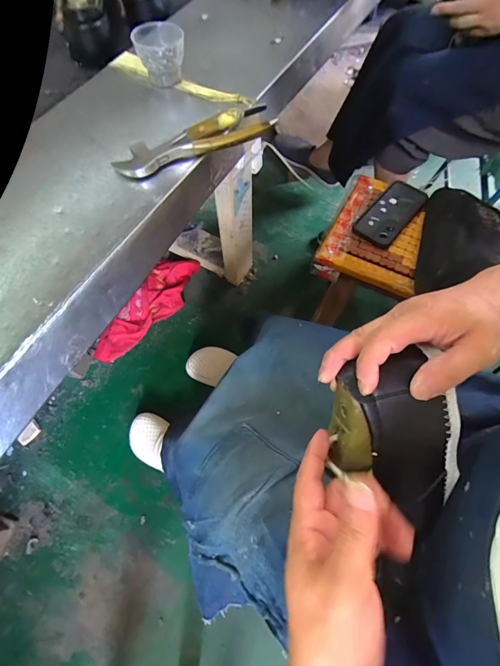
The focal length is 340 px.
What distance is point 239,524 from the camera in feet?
1.279

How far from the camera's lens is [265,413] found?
1.591ft

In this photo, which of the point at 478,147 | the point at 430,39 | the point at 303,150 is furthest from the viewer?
the point at 303,150

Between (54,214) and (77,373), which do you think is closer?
(54,214)

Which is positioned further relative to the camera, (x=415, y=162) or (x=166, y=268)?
(x=166, y=268)

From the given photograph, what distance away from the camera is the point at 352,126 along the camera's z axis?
33.76 inches

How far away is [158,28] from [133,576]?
107.1cm

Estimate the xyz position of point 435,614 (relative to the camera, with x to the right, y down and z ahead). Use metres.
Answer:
(0.159, 0.241, 0.293)

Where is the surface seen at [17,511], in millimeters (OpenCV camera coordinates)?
(-600, 462, 883)

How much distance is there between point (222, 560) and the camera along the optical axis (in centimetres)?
41.0

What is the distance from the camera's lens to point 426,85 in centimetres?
75.3

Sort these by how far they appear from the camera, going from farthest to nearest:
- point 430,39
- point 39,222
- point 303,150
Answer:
point 303,150 → point 430,39 → point 39,222

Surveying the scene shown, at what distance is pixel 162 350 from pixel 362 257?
0.671 meters

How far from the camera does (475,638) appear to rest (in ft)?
0.872

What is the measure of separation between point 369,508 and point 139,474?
0.829m

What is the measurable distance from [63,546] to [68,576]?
67mm

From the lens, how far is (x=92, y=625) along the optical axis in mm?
797

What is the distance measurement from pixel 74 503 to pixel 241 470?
2.318 ft

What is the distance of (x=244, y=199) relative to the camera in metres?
0.840

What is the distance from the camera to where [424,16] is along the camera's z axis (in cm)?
72.3

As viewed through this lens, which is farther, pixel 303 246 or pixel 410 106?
pixel 303 246

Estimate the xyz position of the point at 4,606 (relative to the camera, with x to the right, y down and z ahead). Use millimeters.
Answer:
(-577, 645, 803)

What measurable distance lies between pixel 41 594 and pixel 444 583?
93.3cm
